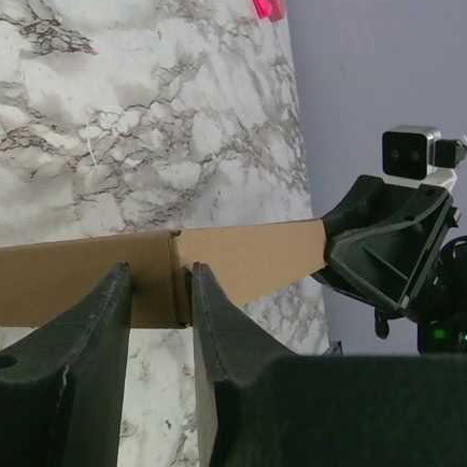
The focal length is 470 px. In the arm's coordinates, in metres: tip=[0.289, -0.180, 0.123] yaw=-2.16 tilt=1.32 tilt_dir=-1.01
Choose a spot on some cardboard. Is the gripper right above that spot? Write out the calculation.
Cardboard: pixel (10, 286)
Going straight down, the gripper lands at: (158, 273)
Gap right in the image ≈ -0.006 m
Gap up in the image ≈ -0.003 m
Image right, in the arm's axes = (cos(yaw), sin(yaw)) = (cos(-2.16), sin(-2.16)) = (-0.556, -0.831)
Image up, in the arm's axes = (-sin(yaw), cos(yaw)) = (0.831, -0.556)
Move = gap right × image right + gap up × image up = -0.006 × (-0.556, -0.831) + (-0.003) × (0.831, -0.556) = (0.001, 0.007) m
Target = tip + move = (0.289, -0.180) + (0.001, 0.007) = (0.290, -0.173) m
Length of the move = √(0.001² + 0.007²) = 0.007 m
Lined up (within 0.02 m)? 0.007 < 0.02, so yes
